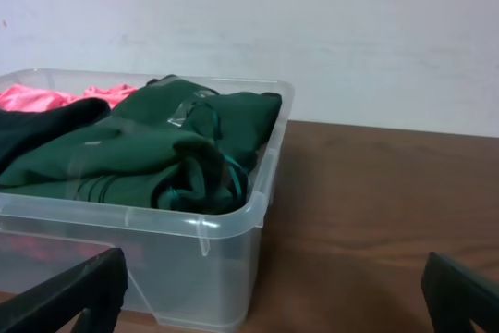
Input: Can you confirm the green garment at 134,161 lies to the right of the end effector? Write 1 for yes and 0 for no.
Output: 0
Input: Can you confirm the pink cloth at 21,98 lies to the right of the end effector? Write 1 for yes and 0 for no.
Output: 0
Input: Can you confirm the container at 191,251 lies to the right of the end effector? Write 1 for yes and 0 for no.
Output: 0
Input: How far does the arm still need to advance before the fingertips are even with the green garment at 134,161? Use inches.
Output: ~3in
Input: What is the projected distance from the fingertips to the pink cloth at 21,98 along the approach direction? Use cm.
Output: ~26cm
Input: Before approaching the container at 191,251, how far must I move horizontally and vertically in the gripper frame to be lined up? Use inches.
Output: left: 2in; down: 2in
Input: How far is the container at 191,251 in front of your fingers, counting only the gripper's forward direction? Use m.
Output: ~0.07m
